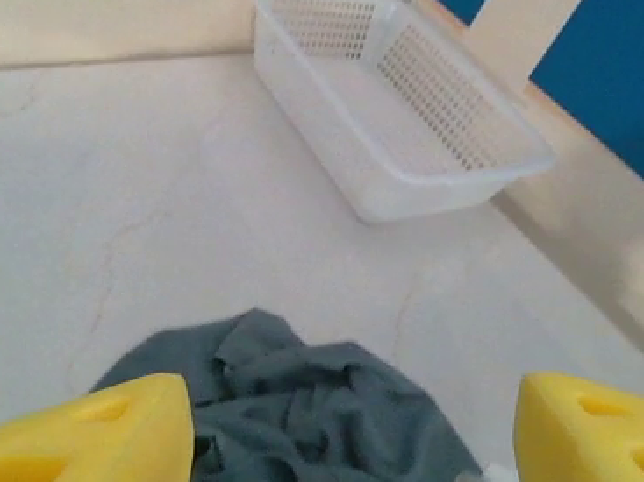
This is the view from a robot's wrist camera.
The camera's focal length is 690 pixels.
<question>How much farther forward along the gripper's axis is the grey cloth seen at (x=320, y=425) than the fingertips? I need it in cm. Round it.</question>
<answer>26 cm</answer>
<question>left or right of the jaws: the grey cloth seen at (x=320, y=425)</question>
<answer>left</answer>
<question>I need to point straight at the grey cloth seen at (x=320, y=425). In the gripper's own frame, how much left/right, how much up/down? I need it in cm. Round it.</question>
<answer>left: 2 cm, down: 29 cm</answer>
